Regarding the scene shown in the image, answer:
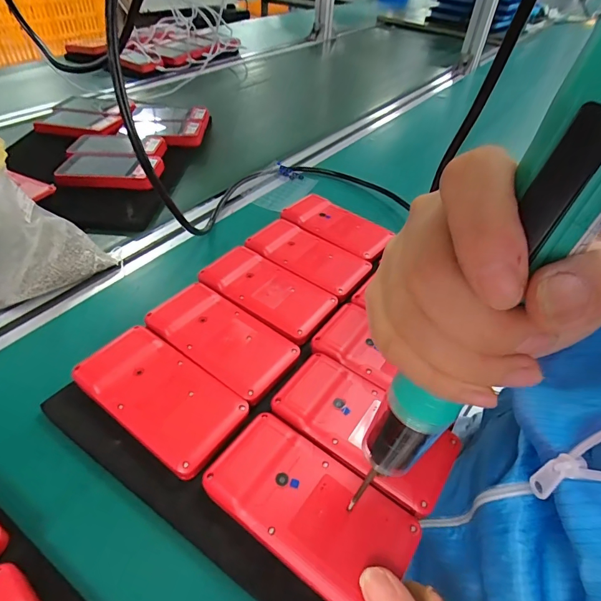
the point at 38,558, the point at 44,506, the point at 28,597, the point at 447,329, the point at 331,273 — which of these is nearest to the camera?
the point at 447,329

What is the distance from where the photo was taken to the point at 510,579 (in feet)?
0.781

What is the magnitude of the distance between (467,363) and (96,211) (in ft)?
1.521

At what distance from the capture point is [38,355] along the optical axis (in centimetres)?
32.9

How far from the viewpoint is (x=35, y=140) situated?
27.60 inches

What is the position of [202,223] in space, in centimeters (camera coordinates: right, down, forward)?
(-11.6, -9.2, 47.8)

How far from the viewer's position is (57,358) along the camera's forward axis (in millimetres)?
329

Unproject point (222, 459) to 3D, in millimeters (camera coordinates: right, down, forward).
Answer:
(-47, 97, 245)

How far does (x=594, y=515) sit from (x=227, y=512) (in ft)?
0.598

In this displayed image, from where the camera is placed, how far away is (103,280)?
15.45 inches

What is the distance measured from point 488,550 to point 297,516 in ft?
0.424

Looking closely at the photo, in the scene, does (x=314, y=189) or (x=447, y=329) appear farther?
(x=314, y=189)

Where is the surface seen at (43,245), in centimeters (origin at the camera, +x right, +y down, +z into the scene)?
(-24.7, -5.3, 38.6)

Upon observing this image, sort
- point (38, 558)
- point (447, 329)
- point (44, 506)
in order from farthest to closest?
1. point (44, 506)
2. point (38, 558)
3. point (447, 329)

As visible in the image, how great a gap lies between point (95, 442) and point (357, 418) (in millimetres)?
176

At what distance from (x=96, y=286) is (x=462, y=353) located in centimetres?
36.0

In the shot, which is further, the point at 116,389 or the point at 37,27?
the point at 37,27

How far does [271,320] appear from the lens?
1.098 feet

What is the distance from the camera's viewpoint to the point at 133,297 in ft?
1.255

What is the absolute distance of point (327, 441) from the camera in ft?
0.861

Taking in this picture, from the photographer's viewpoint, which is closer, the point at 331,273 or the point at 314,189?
the point at 331,273

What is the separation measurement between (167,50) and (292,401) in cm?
106.8

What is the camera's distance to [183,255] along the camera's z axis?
42.3 centimetres
